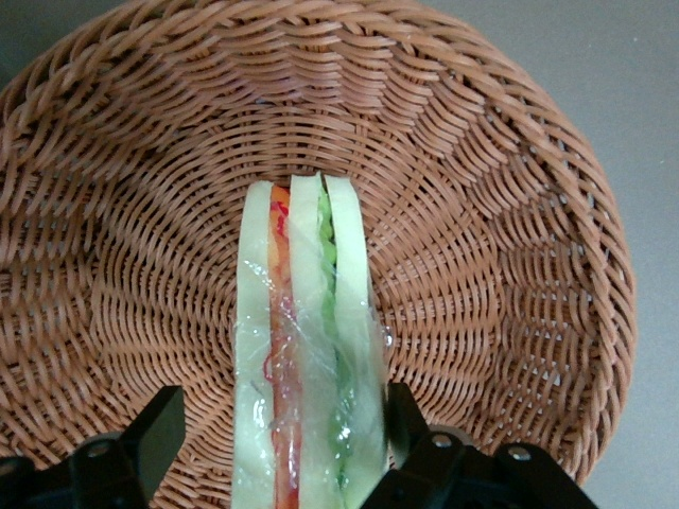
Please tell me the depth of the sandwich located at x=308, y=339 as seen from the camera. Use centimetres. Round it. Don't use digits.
Fourteen centimetres.
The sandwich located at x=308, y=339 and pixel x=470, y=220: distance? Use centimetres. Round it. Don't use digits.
Ten centimetres.
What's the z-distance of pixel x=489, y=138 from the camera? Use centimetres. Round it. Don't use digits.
Seventeen centimetres.
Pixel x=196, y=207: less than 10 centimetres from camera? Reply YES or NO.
NO.
